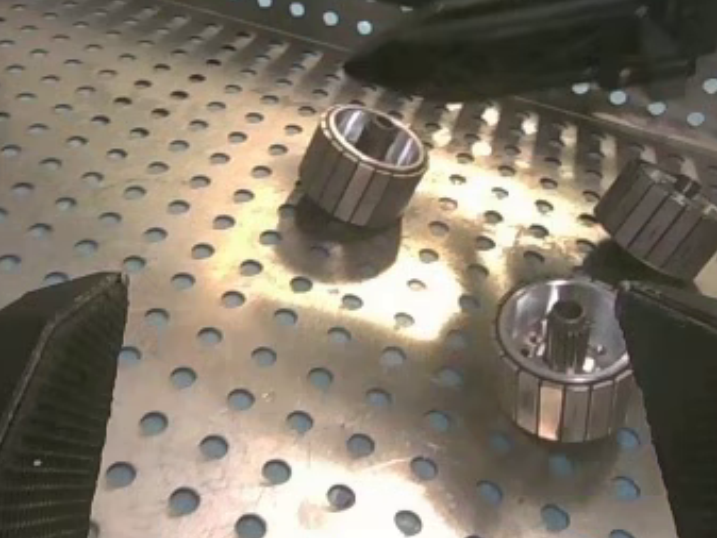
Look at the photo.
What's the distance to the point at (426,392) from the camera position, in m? 0.216
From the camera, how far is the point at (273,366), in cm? 21.2
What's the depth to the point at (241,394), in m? 0.205
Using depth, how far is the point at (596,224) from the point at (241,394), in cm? 13.9
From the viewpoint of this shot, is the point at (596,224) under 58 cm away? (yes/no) Yes
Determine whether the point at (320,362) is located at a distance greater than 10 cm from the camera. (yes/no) Yes
